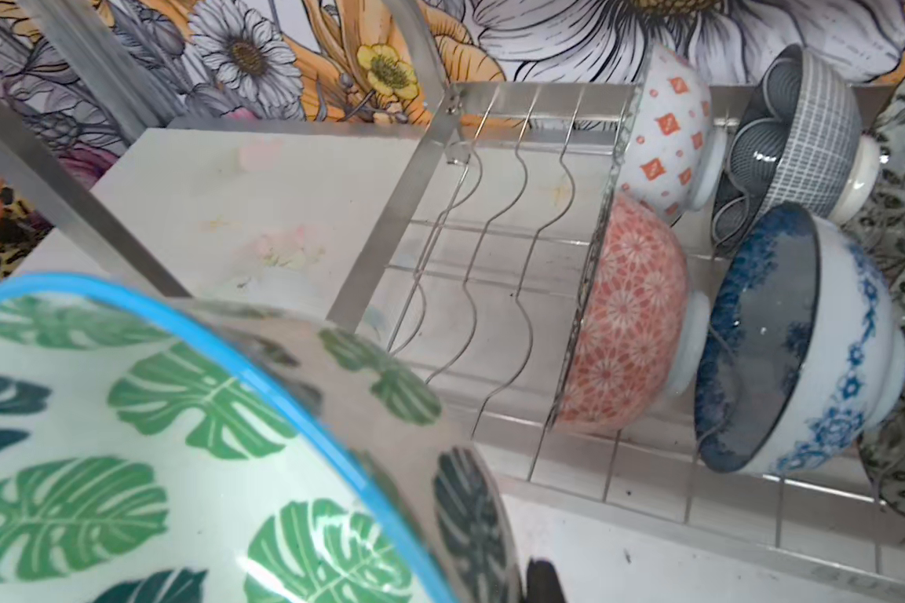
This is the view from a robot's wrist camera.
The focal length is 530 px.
Prompt: From what you can see on screen, is the green leaf-print bowl @ column 223, row 505 up or down from the dish rack @ column 469, row 279?
Response: Down

Prompt: Without touching the camera, which way should the pink floral bowl @ column 642, row 334 be moved sideways so that it's centred horizontally in the frame?
Response: Left

Prompt: Seen from the wrist camera, is moving the green leaf-print bowl @ column 223, row 505 toward the pink floral bowl @ column 642, row 334 a move to the right or to the left?
Response: Right

Prompt: Compared with the green leaf-print bowl @ column 223, row 505, is the pink floral bowl @ column 642, row 334 closer to the camera or farther from it?
Response: Farther

Prompt: which way does the dish rack @ column 469, row 279 need to move to get to the pink floral bowl @ column 642, row 334? left or right?
Response: Right

Prompt: In the picture, does the path from the pink floral bowl @ column 642, row 334 to the green leaf-print bowl @ column 223, row 505 go down or up?
Response: Down

Prompt: Does the pink floral bowl @ column 642, row 334 lie closer to the camera than the dish rack @ column 469, row 279, or farther from it?
Response: Closer

